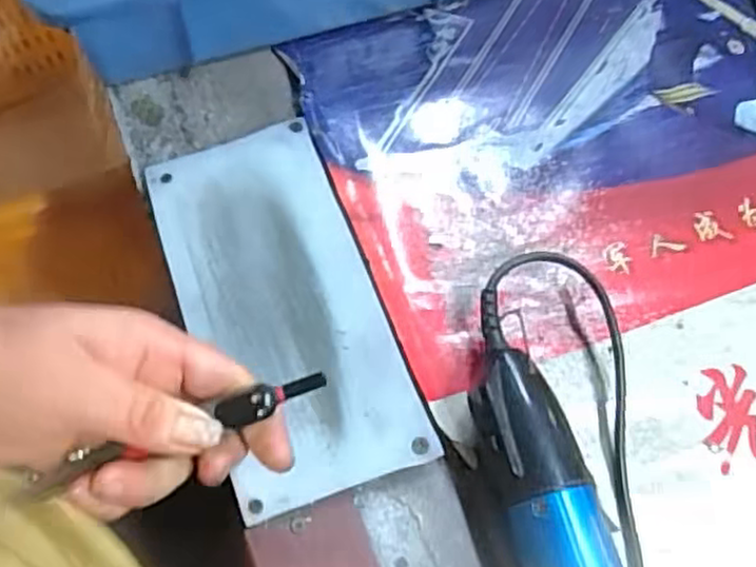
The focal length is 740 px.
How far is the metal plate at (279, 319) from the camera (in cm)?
36.8
